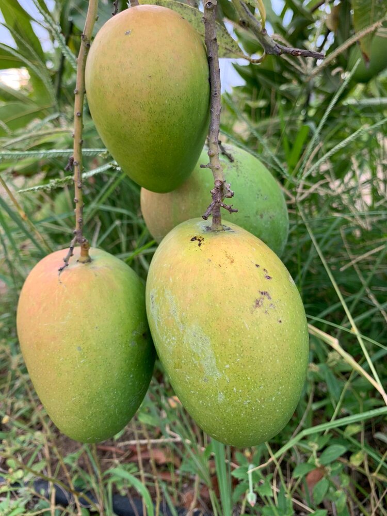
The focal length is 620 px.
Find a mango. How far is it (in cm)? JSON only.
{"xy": [228, 330], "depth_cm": 31.5}
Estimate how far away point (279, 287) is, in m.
0.327
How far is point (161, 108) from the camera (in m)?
0.334
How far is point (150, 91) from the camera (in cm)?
33.0
